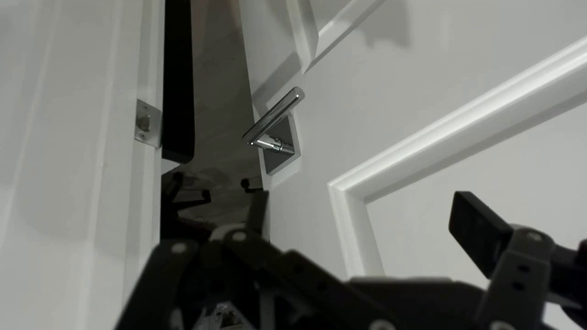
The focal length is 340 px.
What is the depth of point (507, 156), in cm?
28.0
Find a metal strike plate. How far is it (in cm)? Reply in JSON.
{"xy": [147, 124], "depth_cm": 40.4}
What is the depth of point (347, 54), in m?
0.44
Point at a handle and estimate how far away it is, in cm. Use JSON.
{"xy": [275, 117], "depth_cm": 43.0}
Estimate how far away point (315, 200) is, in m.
0.43
